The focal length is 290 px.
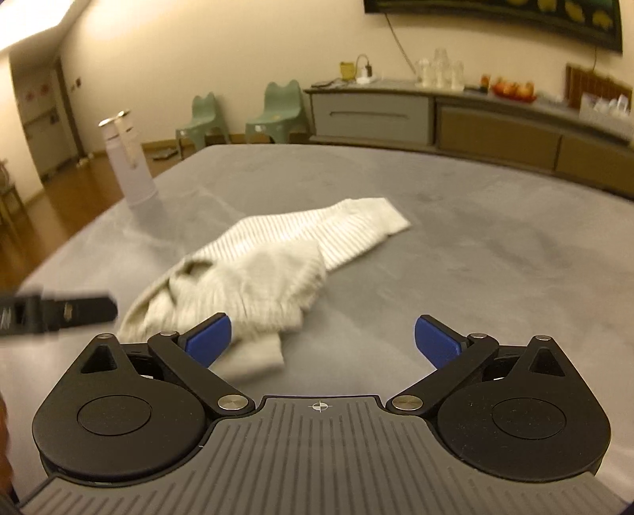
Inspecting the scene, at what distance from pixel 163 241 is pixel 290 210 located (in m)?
0.169

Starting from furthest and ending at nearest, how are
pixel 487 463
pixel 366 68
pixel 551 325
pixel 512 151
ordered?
pixel 366 68, pixel 512 151, pixel 551 325, pixel 487 463

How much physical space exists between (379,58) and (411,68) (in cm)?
18.8

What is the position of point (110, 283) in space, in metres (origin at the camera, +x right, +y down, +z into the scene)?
(-0.254, 0.036, 0.283)

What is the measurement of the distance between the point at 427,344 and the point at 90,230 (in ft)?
1.796

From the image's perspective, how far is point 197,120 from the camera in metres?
2.073

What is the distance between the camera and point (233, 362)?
0.591 ft

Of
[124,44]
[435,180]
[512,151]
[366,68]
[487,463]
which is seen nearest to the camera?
[487,463]

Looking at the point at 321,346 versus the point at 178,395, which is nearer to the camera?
the point at 178,395

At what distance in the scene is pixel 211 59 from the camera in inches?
69.86

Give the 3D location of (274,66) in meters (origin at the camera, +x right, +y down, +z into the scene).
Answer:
(-0.334, -1.228, 1.651)

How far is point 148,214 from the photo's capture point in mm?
408

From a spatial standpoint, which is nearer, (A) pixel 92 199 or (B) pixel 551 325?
(B) pixel 551 325

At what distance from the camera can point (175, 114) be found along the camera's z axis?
89.39 inches

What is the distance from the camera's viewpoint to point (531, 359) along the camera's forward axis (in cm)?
6.6

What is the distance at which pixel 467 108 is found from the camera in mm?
1043

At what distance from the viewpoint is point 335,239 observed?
0.282m

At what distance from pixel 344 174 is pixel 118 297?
13.36 inches

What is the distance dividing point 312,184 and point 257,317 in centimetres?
26.0

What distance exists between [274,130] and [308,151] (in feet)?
4.026

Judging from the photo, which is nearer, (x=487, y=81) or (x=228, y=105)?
(x=487, y=81)

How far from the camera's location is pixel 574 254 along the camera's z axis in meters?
0.237

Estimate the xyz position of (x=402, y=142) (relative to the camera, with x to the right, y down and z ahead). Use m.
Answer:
(0.367, -0.523, 1.297)
